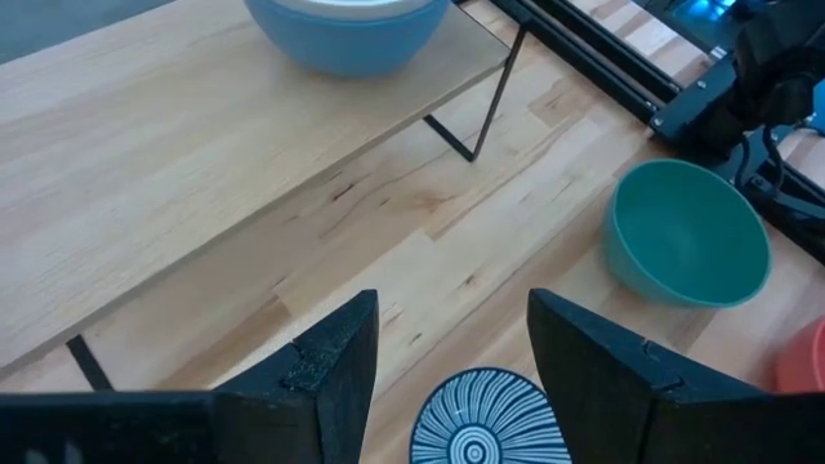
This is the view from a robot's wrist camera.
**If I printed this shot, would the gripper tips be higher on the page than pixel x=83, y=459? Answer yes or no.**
Yes.

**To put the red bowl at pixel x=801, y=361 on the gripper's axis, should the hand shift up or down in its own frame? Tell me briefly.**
It's down.

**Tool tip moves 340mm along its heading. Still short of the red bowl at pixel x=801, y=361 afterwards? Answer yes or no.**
no

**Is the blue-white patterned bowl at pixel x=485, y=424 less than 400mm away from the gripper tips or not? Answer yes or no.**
yes

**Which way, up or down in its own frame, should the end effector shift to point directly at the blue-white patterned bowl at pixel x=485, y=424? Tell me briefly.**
You'd move down.

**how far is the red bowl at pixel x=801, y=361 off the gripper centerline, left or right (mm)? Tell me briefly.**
Maybe 323mm to the right.

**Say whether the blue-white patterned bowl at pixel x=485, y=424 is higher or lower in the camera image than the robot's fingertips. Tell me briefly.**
In the camera image, the blue-white patterned bowl at pixel x=485, y=424 appears lower than the robot's fingertips.

